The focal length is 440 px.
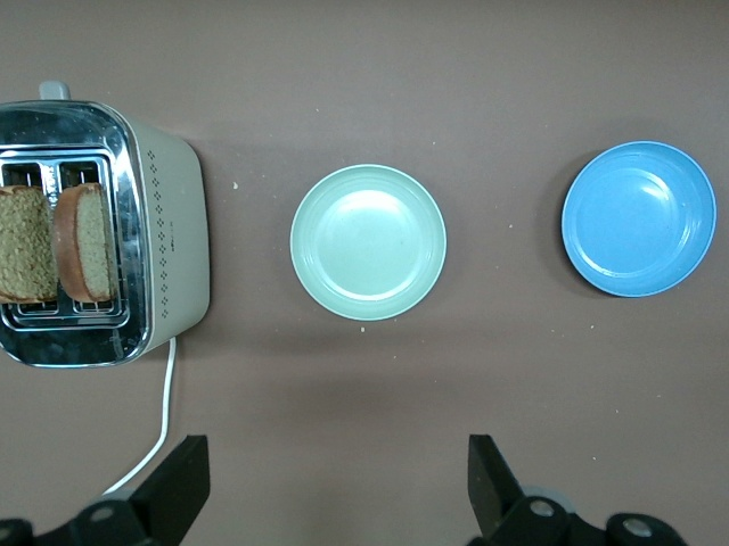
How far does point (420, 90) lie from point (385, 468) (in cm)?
51.5

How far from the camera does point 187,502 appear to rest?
5.25 inches

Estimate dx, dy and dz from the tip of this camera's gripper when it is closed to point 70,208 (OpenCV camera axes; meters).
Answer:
(-0.236, -0.119, 0.197)

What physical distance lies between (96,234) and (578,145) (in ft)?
1.83

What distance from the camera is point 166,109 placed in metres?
0.56

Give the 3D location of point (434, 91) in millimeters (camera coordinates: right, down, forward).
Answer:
(85, -238, 561)

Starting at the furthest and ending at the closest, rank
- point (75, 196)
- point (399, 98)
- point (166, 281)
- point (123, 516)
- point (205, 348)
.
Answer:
1. point (205, 348)
2. point (399, 98)
3. point (166, 281)
4. point (75, 196)
5. point (123, 516)

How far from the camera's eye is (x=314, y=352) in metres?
0.60

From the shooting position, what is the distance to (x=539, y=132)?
0.57m

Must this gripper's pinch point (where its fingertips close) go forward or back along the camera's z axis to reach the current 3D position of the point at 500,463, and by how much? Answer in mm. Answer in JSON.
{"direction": "back", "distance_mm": 37}

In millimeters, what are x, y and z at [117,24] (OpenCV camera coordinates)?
(-315, -319, 550)

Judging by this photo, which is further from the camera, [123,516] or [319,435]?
[319,435]

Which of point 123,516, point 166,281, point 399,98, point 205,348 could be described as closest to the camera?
point 123,516

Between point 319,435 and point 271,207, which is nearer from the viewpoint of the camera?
point 271,207

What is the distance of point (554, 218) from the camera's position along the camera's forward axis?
22.82 inches

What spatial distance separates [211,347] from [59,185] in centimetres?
27.9

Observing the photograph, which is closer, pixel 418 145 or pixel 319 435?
pixel 418 145

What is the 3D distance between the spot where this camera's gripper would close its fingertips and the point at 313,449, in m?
0.49

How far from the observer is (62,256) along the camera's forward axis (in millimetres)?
358

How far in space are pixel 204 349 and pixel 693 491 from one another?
72.0 centimetres

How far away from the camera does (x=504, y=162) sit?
57.2cm

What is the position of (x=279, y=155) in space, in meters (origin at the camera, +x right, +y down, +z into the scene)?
(-0.115, -0.159, 0.571)

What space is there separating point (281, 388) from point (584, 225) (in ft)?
1.50

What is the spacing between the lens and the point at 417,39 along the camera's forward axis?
1.814 feet

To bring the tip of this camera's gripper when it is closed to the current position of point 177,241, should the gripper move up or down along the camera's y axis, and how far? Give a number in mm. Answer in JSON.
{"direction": "up", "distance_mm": 101}

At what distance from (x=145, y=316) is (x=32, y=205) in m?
0.14

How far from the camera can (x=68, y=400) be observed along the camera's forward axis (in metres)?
0.61
